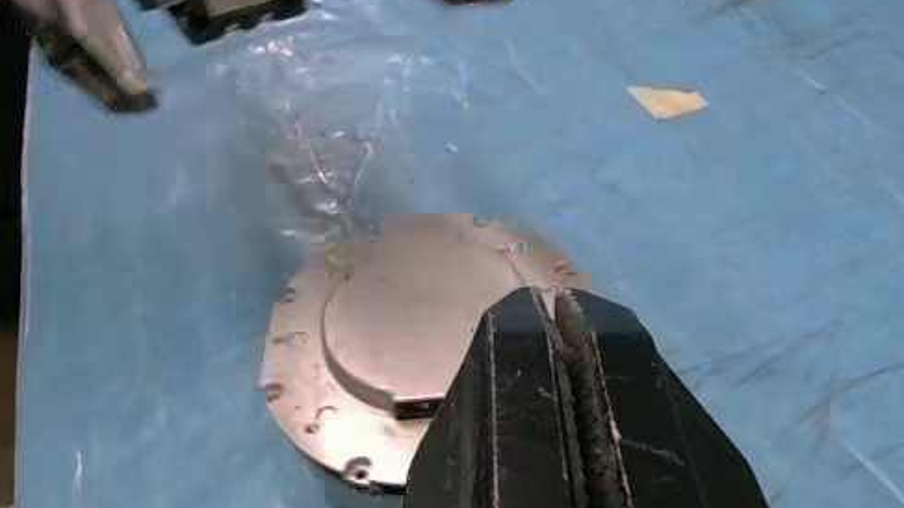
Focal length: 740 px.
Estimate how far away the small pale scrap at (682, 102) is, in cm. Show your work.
Physical size ≈ 2.8 cm
Edge pixels: (639, 102), (706, 102)
Size in pixels = 706 − 639 = 67 px
Depth = focal length × physical size ÷ size in pixels = 740 × 2.8 ÷ 67 = 30.9 cm
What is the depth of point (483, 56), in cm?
35.6
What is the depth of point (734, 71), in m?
0.320
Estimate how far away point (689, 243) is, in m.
0.257
